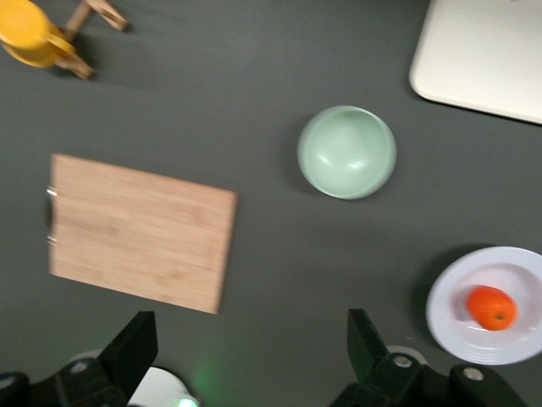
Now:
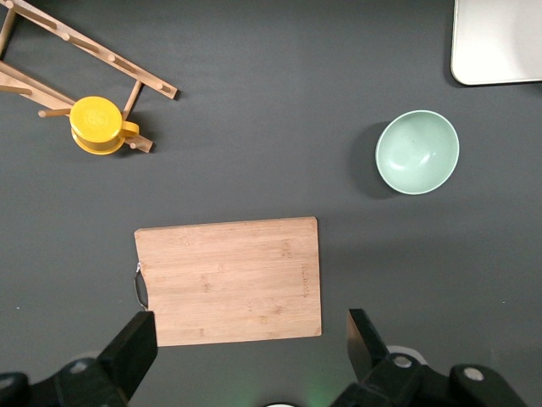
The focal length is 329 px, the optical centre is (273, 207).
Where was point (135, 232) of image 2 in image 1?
[54, 155]
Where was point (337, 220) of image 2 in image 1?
[256, 202]
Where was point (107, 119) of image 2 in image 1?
[28, 24]
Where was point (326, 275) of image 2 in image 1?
[233, 254]
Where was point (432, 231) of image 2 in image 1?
[351, 241]
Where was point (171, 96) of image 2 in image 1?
[117, 26]
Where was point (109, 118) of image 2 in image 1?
[30, 23]
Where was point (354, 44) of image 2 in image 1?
[316, 23]
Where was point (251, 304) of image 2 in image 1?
[152, 261]
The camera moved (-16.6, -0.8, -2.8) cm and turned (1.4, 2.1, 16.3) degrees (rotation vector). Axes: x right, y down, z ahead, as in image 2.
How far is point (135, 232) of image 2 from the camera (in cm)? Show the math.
Same point in image 1: (54, 155)
Lens distortion: small
Without the rotation = (54, 155) rotated by (-1.4, -2.1, -16.3) degrees = (32, 229)
Parallax in x = 32 − 135 = -103 px
Pixels from centre = 32 − 273 = -241 px
Depth = (focal length × move right − pixels from centre × move ahead) / parallax = (329 × (-16.6) − (-241) × (-2.8)) / (-103) = (-5461.4 − 674.8) / (-103) = -6136.2 / (-103) = 59.6 cm
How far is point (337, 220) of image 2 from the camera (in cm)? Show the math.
Same point in image 1: (256, 202)
Lens distortion: small
Without the rotation = (256, 202) rotated by (-1.4, -2.1, -16.3) degrees = (244, 217)
Parallax in x = 244 − 337 = -93 px
Pixels from centre = 244 − 273 = -29 px
Depth = (focal length × move right − pixels from centre × move ahead) / parallax = (329 × (-16.6) − (-29) × (-2.8)) / (-93) = (-5461.4 − 81.2) / (-93) = -5542.6 / (-93) = 59.6 cm
